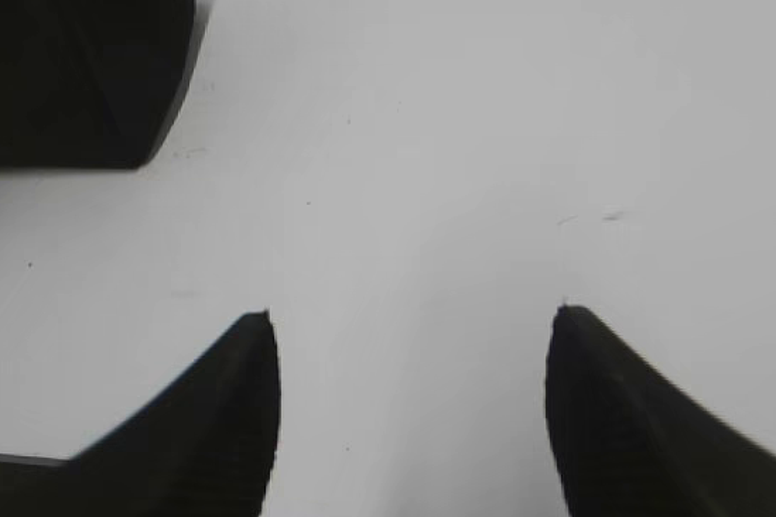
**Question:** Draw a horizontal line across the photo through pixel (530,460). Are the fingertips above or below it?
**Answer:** Above

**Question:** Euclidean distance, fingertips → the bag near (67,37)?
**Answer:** Roughly 30.1 centimeters

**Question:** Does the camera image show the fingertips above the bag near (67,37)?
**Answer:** No

